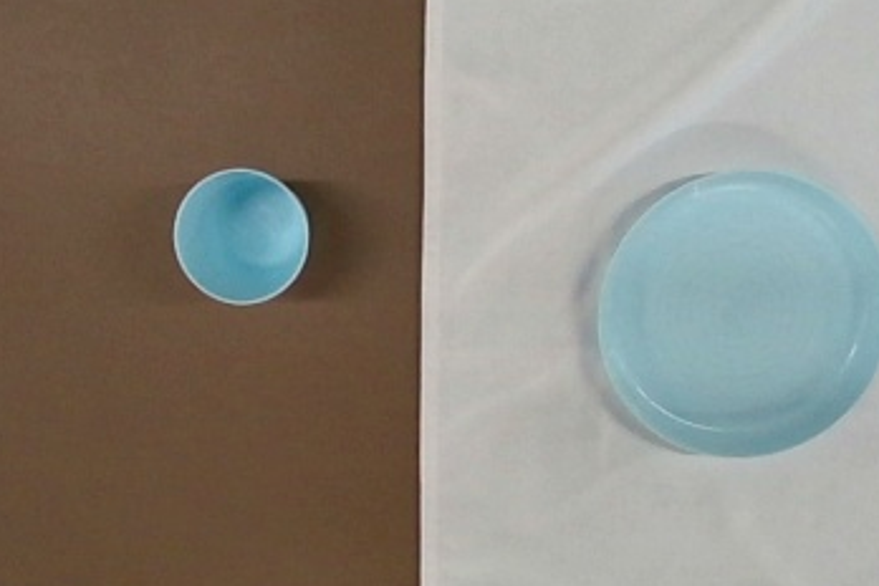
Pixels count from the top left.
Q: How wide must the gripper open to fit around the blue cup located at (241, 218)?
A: approx. 3.2 inches
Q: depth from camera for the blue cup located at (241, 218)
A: approx. 24.4 inches
